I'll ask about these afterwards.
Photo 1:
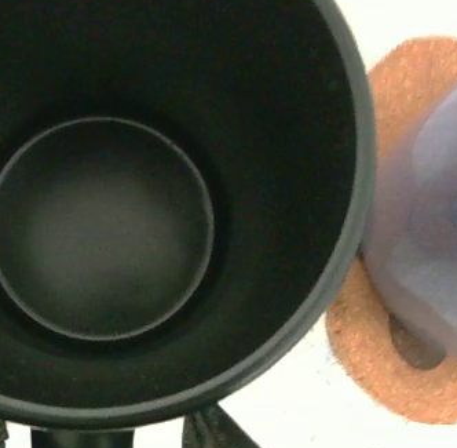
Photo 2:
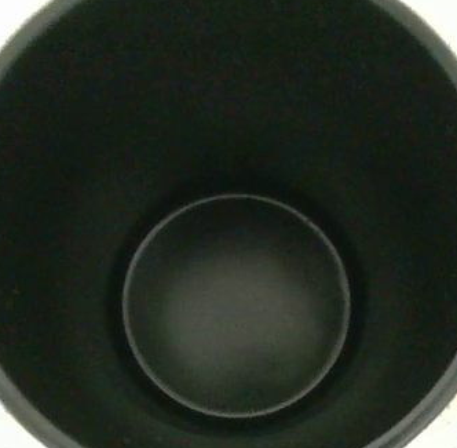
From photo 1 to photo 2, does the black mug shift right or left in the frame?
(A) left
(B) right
B
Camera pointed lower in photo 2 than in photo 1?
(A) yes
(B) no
B
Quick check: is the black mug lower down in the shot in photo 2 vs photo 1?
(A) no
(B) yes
B
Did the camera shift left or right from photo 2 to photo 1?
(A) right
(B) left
A
